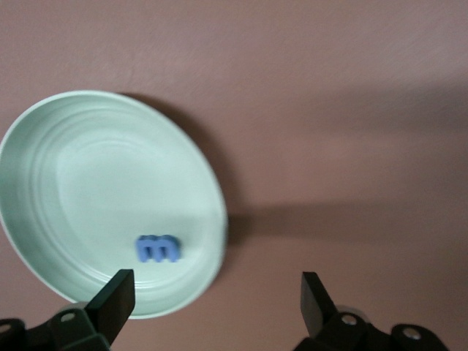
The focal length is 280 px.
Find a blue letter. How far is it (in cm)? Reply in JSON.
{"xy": [158, 248], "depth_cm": 24.7}
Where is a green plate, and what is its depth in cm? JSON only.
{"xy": [73, 183], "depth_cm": 25.0}
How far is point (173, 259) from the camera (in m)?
0.248
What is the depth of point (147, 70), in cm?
21.6
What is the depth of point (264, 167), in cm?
22.6
